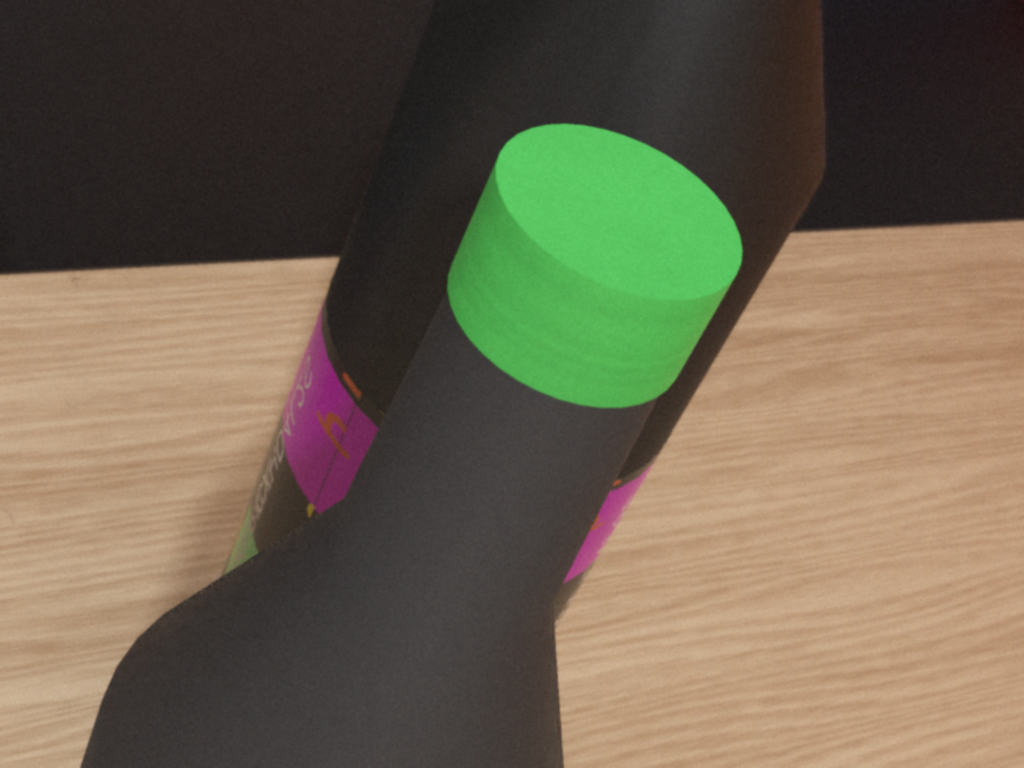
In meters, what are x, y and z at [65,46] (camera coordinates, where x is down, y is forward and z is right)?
(-0.183, 0.922, -0.243)

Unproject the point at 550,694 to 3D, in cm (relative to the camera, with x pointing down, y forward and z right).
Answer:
(4.4, 24.2, 0.5)

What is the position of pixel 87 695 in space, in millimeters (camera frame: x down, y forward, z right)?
(88, 477, -119)

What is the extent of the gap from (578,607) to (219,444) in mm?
131

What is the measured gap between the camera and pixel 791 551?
0.623 m

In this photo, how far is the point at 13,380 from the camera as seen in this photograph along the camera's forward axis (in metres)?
0.550

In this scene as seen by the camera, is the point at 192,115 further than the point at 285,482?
Yes

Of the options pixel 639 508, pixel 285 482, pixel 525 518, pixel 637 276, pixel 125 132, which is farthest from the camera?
pixel 125 132

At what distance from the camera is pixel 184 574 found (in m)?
0.519

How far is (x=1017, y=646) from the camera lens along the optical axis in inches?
24.80

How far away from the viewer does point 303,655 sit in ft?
0.741

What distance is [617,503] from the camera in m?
0.394

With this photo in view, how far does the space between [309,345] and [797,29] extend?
14.1 cm

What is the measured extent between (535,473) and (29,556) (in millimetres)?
339

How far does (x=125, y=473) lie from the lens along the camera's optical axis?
0.539 metres

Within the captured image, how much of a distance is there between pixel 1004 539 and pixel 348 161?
54.8 cm

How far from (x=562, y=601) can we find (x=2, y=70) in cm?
61.5

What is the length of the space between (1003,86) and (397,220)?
8.866 feet

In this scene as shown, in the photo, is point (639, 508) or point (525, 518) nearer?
point (525, 518)

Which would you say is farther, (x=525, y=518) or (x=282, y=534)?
(x=282, y=534)

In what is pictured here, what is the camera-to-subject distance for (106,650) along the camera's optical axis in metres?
0.490

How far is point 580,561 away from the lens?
0.406 meters

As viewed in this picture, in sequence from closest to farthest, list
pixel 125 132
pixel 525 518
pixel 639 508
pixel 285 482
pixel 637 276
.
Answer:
pixel 637 276
pixel 525 518
pixel 285 482
pixel 639 508
pixel 125 132
